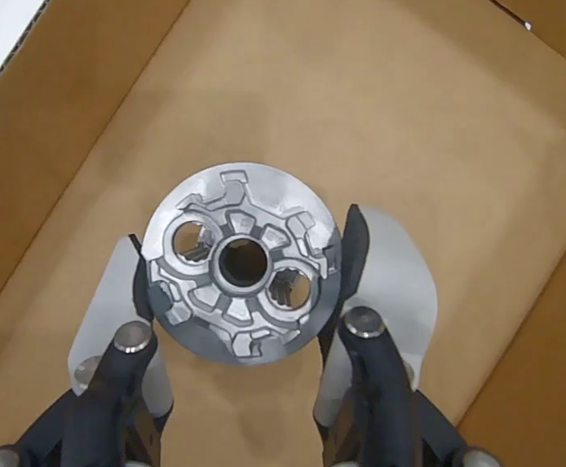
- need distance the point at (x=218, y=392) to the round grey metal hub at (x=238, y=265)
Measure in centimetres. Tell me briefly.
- It comes to 9 cm.
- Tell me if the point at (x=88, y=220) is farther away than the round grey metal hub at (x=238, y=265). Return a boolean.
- True
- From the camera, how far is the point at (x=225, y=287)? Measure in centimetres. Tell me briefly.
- The depth is 10 cm.
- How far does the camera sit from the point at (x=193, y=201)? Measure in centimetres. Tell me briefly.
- It's 11 cm away.
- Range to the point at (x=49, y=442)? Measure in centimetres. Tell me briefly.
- 7 cm or so.
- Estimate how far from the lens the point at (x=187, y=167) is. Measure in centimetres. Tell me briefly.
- I'd estimate 16 cm.
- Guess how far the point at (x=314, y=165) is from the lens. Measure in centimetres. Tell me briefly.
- Approximately 17 cm.
